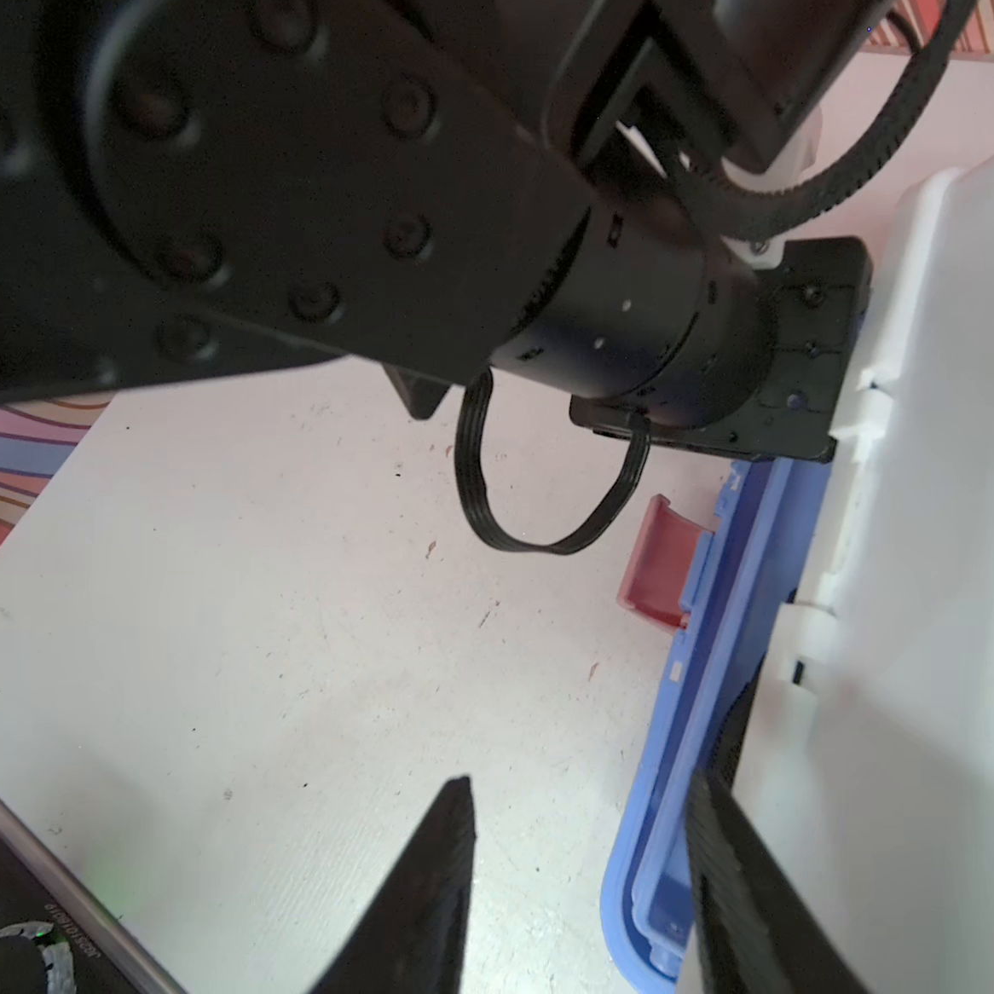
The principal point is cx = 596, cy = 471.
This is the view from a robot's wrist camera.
Question: How would the fingertips need to move, in cm along the camera axes x right, y forward, z up, to reach the pink-red latch? Give x, y, z.
Answer: (3.7, 14.1, 1.8)

Question: Provide the 3D position vector of the white lid in the camera's frame, axes x right, y forward, z up, in cm.
Answer: (8.0, 11.2, -0.4)

